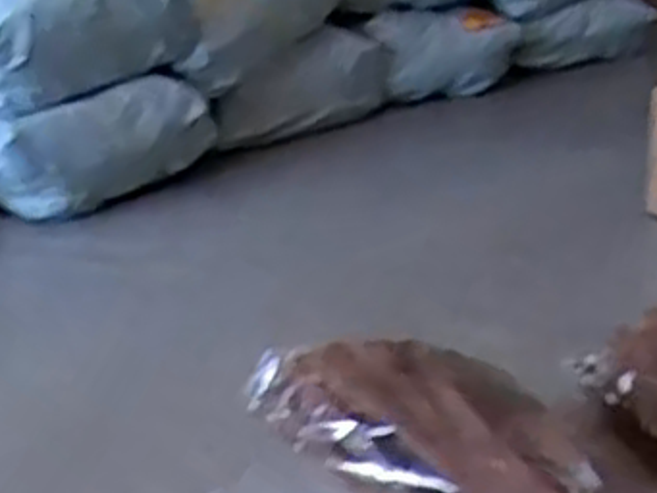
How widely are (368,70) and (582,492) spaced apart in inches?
47.79

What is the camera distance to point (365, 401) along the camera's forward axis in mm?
1057

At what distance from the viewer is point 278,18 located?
1.93m

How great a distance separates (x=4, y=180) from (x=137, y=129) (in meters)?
0.19

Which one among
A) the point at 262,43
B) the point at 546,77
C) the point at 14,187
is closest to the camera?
the point at 14,187

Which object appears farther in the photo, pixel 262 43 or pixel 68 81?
pixel 262 43

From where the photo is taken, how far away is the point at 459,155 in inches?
81.06

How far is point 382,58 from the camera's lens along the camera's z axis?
2.02m

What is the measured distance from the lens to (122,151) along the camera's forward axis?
1778 millimetres

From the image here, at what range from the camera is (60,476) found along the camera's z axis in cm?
122.4

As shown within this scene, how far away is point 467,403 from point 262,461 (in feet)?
0.80

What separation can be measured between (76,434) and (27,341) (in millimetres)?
257

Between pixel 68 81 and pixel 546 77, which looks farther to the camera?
pixel 546 77

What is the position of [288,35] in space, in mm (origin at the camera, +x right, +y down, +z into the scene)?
(-64, -335, 1952)

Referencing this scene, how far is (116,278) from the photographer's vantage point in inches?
64.56

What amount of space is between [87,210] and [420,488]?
37.36 inches

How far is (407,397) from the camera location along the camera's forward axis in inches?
40.90

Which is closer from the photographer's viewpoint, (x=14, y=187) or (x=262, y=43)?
(x=14, y=187)

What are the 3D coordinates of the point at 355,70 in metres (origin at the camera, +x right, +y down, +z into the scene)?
(0.044, -0.290, 2.010)

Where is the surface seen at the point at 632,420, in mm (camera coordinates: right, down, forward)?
(294, 169, 1173)

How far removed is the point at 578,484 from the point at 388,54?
123.3 centimetres

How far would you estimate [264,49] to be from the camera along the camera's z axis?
6.434ft

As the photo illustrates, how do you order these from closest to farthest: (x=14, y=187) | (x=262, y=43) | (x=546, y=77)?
(x=14, y=187) < (x=262, y=43) < (x=546, y=77)
